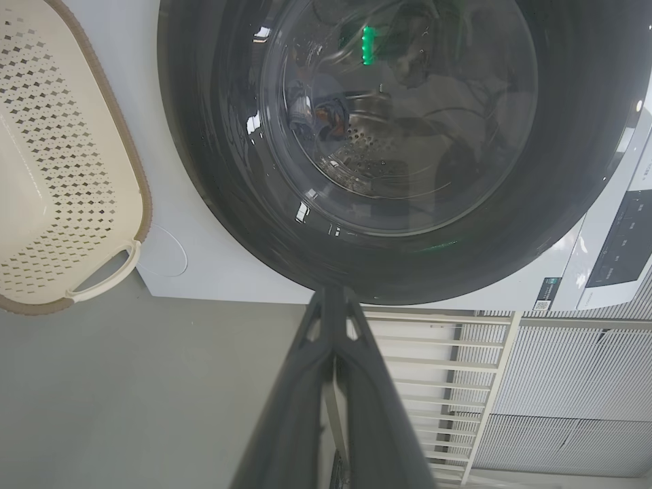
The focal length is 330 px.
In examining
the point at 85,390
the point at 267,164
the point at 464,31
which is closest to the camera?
the point at 464,31

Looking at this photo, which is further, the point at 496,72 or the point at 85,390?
the point at 85,390

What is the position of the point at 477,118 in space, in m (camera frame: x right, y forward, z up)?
(0.166, 0.344, 0.137)

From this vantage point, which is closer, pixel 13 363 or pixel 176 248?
pixel 13 363

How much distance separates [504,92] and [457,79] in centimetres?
5.0

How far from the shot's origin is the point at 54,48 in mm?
324

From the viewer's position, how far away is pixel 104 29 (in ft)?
1.095

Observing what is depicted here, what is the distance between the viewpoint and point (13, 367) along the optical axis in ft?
1.261

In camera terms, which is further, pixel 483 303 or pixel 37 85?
pixel 483 303

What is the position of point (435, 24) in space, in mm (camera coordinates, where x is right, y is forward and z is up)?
(110, 312, 220)

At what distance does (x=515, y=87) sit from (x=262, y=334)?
39.22 inches

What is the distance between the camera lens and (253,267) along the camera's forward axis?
497mm

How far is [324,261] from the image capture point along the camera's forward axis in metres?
0.415

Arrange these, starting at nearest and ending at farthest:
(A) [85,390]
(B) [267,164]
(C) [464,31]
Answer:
(C) [464,31] → (B) [267,164] → (A) [85,390]

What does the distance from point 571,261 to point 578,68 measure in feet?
0.788

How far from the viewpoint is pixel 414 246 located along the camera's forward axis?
0.399 metres

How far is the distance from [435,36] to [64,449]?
681 millimetres

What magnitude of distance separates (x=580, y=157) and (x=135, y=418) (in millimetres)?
741

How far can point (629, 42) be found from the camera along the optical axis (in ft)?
0.774

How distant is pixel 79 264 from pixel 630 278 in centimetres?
69.6

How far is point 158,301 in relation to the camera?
0.635m

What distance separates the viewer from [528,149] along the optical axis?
331 millimetres

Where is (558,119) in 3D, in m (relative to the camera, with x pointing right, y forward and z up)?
(0.229, 0.303, 0.123)
